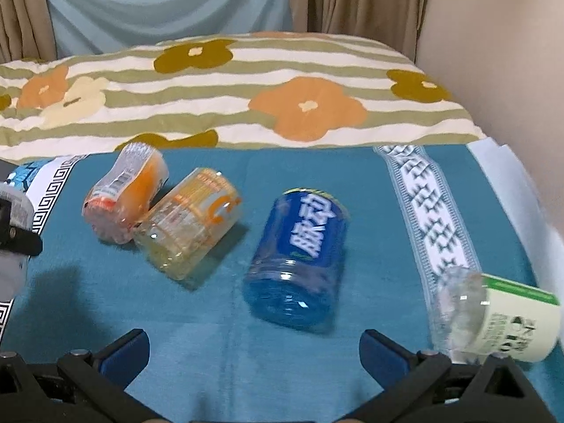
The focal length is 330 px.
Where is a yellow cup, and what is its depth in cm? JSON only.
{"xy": [190, 223], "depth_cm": 24.2}
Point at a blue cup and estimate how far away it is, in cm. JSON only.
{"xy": [298, 256], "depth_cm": 21.0}
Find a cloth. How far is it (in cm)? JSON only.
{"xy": [168, 336], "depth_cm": 24.7}
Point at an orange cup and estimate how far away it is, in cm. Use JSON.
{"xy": [126, 194], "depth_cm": 26.7}
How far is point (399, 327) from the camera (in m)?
0.241
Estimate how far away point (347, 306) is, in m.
0.255
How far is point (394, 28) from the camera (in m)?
1.088
